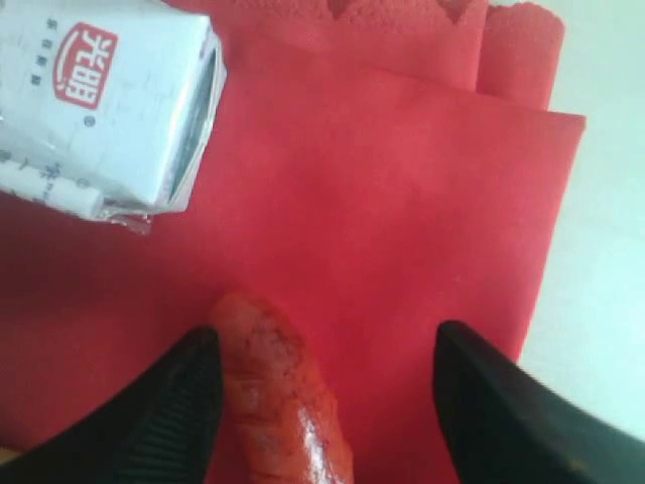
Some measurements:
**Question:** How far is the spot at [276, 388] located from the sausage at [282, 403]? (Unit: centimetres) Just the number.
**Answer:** 0.4

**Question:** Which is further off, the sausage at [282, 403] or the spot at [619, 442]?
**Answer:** sausage at [282, 403]

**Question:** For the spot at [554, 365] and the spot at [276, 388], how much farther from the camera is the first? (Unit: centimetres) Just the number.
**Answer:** 3.4

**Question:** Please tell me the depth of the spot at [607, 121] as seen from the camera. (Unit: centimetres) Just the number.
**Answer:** 16.3

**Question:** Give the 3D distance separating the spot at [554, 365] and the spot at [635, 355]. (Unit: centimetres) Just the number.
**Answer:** 2.8

